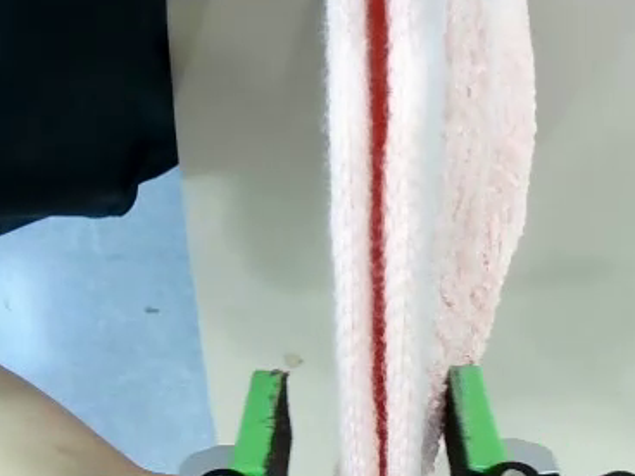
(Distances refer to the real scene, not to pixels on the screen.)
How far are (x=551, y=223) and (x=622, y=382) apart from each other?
0.166 metres

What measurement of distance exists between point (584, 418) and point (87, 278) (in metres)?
1.629

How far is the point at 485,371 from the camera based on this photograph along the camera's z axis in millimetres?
554

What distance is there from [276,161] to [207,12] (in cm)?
15.3

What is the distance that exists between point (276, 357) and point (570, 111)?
364 millimetres

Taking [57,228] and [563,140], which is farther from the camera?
[57,228]

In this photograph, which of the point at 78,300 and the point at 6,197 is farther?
the point at 78,300

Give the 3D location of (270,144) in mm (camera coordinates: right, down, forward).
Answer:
(-43, -85, 561)

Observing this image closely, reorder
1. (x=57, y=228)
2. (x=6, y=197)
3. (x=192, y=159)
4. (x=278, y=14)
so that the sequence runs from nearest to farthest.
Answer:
(x=6, y=197)
(x=278, y=14)
(x=192, y=159)
(x=57, y=228)

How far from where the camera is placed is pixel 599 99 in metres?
0.459

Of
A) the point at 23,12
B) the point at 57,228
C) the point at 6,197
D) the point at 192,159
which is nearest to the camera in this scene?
the point at 23,12

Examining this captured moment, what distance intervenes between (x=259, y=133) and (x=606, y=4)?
32.0cm

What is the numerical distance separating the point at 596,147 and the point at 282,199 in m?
0.279

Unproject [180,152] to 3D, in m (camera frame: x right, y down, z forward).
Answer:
(-0.133, -0.082, 0.594)

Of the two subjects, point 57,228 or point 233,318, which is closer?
point 233,318

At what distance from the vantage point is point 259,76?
547mm

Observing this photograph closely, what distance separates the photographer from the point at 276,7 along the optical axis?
52.4cm

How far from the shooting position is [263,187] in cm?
57.5

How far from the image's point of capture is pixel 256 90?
0.551m

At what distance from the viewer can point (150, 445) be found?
6.457 ft

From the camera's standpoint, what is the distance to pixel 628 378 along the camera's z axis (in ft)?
1.678

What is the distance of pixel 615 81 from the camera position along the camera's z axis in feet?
1.478

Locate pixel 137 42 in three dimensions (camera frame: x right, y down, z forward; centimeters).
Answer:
(-16.9, -18.0, 54.8)
